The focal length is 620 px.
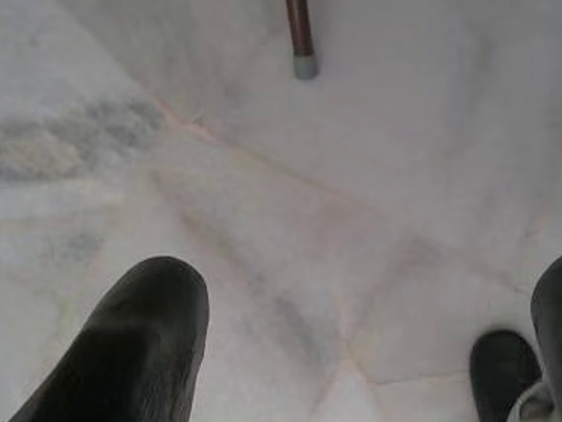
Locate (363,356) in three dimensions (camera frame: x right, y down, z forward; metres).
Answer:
(0.084, 0.148, 0.616)

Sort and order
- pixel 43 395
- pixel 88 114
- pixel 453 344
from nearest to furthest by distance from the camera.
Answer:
pixel 43 395 → pixel 453 344 → pixel 88 114

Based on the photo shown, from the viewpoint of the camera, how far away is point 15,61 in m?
0.738

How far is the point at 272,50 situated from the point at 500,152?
0.846ft

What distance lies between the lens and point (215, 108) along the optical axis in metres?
0.674

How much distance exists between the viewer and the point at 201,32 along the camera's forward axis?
68.6 centimetres

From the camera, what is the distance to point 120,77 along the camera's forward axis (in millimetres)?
704

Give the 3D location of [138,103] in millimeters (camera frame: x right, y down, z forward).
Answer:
(-153, -115, 696)

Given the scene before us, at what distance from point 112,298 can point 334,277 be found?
21.58 inches

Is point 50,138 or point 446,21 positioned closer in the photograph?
point 446,21

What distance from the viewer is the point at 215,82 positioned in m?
0.677

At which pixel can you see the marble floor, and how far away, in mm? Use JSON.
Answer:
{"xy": [340, 203], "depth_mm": 637}

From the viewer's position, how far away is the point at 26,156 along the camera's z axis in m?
0.722

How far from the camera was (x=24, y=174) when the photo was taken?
2.365 feet

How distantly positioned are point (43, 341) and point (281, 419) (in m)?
0.282

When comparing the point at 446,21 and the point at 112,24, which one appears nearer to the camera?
the point at 446,21

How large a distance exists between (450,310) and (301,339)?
0.155 m

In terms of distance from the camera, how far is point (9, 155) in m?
0.728
